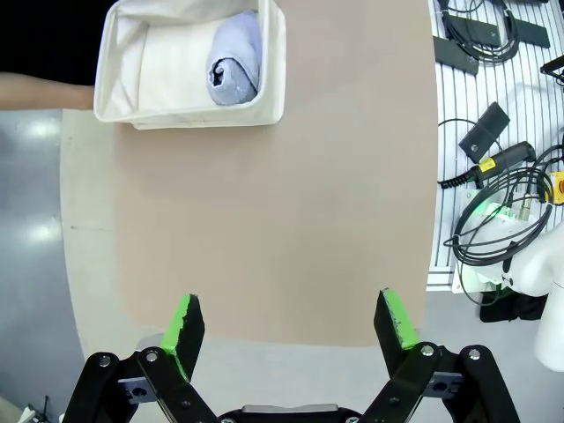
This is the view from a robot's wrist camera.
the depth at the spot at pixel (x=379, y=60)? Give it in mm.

484mm.

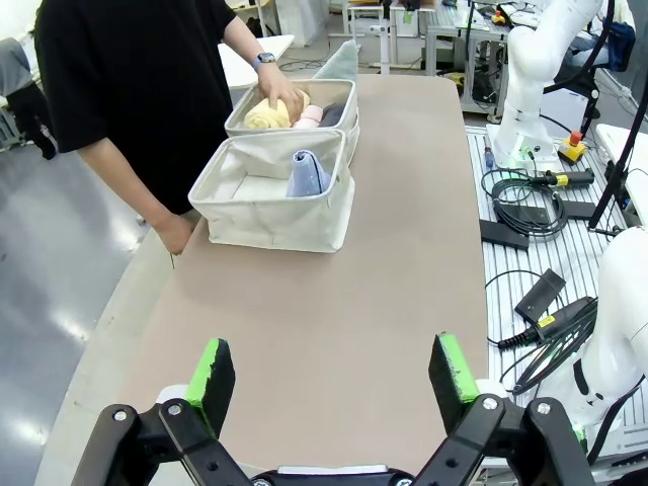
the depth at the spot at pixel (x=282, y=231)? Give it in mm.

669mm.

